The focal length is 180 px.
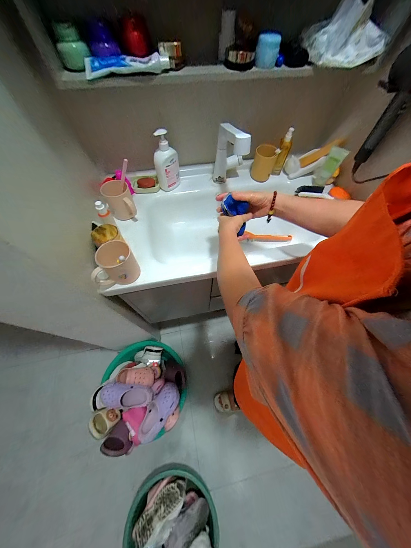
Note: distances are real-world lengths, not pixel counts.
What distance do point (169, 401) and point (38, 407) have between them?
37.81 inches

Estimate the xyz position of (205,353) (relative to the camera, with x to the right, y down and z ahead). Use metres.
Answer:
(0.001, 0.565, 1.268)

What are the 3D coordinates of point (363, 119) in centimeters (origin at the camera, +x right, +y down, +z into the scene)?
(49.7, -48.6, 56.0)

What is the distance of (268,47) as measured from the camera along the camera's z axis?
40.7cm

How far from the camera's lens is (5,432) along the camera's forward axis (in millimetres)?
1101

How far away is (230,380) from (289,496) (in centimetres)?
65.9

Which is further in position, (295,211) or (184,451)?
(184,451)

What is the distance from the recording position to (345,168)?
65.4 centimetres

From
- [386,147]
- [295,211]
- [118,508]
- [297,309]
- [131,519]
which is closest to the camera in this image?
[297,309]

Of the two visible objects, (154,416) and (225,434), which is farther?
(225,434)

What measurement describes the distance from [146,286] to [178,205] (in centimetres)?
36.7

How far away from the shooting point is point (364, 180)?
0.57 meters

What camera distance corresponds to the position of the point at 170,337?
1.26 meters

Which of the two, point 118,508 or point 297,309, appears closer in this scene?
point 297,309

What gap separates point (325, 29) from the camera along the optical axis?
418mm

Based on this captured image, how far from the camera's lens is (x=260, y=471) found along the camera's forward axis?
1.07 meters

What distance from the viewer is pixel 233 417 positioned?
117.6cm

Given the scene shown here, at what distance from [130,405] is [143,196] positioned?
94.0 centimetres

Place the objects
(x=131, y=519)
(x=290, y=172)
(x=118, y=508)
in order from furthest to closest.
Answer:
(x=118, y=508), (x=131, y=519), (x=290, y=172)

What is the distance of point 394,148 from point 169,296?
0.95 metres

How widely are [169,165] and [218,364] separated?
120.4 cm

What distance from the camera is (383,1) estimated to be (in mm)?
397

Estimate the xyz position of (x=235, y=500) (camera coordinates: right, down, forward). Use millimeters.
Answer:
(168, 1281, 1008)
